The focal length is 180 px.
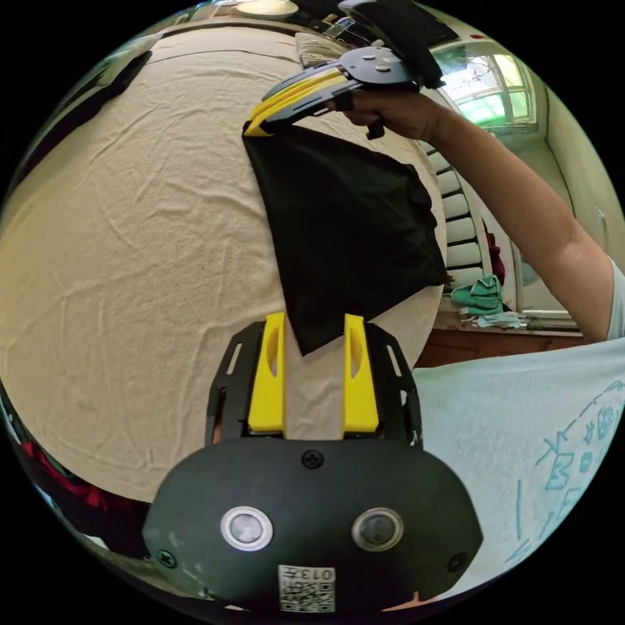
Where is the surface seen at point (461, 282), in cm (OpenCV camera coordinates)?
(79.6, -19.0, 80.3)

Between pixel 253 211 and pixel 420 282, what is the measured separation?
303 mm

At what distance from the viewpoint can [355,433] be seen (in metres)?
0.06

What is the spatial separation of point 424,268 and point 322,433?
33.5cm

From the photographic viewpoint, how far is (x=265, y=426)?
60 mm

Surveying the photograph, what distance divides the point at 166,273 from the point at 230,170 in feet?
0.41

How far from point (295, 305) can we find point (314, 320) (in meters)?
0.03

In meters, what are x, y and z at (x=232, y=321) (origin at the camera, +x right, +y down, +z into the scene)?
(-0.078, 0.004, 0.162)

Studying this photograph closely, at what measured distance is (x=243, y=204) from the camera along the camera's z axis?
0.16 m

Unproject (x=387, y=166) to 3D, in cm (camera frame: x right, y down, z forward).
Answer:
(13.5, -28.5, 26.4)

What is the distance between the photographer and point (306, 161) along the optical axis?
17.7 centimetres

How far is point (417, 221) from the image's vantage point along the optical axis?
0.31 m

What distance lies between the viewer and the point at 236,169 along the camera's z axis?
0.488 ft

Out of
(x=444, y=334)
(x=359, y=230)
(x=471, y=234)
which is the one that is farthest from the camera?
(x=444, y=334)

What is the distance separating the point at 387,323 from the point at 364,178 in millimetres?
233

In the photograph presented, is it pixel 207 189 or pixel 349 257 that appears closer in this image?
pixel 207 189

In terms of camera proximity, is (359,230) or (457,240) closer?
(359,230)

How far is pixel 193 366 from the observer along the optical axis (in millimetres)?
143

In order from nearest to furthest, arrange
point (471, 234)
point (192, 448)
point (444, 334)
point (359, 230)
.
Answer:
point (192, 448), point (359, 230), point (471, 234), point (444, 334)

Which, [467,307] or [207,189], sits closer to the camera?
[207,189]

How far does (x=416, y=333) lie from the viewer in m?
0.34

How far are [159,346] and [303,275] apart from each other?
0.512 ft

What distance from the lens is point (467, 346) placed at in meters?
1.00
